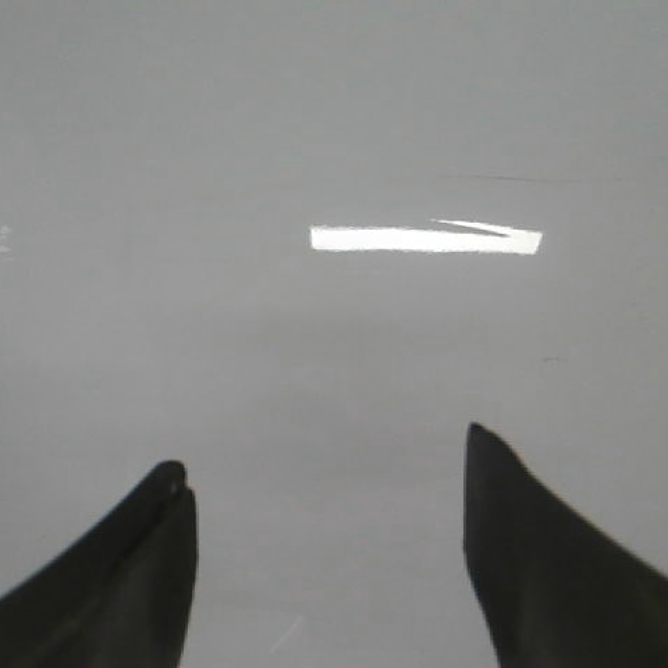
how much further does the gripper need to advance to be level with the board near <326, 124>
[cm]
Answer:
about 29.7 cm
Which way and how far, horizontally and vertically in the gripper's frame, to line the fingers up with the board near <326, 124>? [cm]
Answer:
left 0.2 cm and up 3.8 cm
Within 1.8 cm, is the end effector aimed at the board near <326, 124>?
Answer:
no
